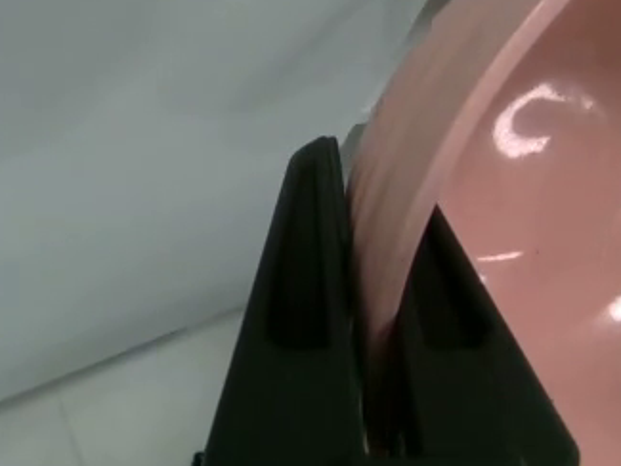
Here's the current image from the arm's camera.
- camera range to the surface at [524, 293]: 0.169m
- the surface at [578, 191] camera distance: 0.164m
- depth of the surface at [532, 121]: 0.153m
